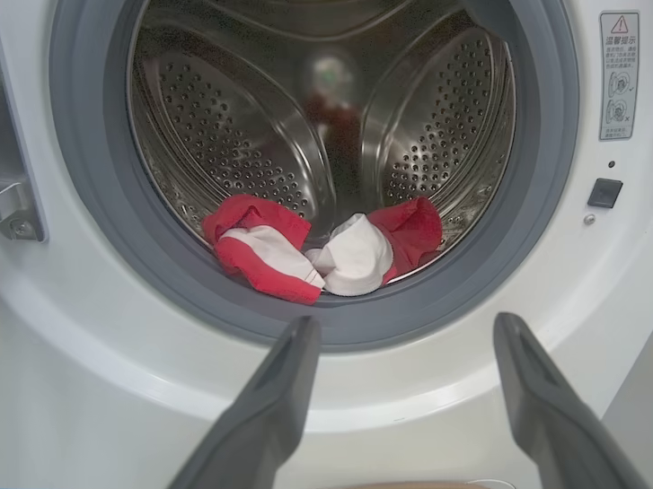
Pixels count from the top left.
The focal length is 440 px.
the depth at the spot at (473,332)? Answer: About 35.0 centimetres.
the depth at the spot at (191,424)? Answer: About 37.1 centimetres.
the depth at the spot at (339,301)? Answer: About 39.5 centimetres.
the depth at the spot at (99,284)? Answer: About 33.0 centimetres.
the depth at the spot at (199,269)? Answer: About 35.6 centimetres.
